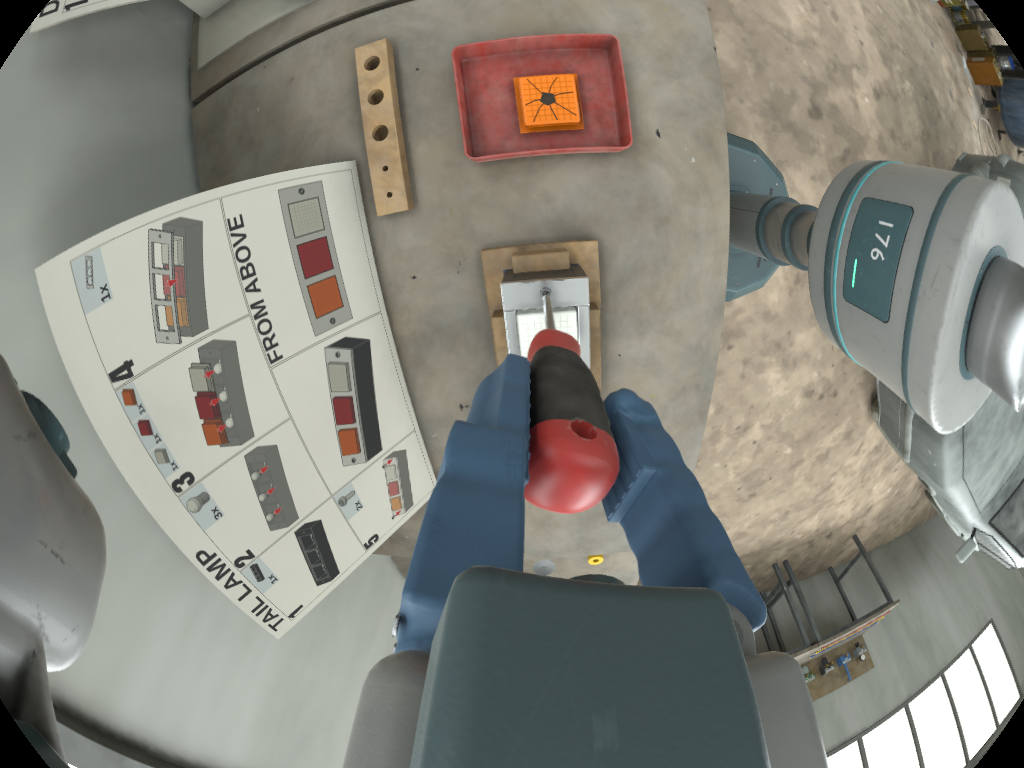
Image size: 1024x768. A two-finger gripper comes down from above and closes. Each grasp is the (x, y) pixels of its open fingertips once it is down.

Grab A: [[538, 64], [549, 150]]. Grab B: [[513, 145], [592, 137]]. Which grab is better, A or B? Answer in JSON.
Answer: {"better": "A", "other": "misses"}

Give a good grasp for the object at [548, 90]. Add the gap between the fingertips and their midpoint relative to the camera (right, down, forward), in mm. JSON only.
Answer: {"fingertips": [[503, 107], [593, 100]], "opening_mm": 81, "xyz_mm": [32, -248, 252]}

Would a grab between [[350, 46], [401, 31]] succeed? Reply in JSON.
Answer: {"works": false, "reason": "misses"}

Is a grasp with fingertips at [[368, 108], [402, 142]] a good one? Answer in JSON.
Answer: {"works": false, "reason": "too_narrow"}

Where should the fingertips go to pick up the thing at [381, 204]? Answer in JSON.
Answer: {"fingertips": [[359, 132], [411, 117]]}

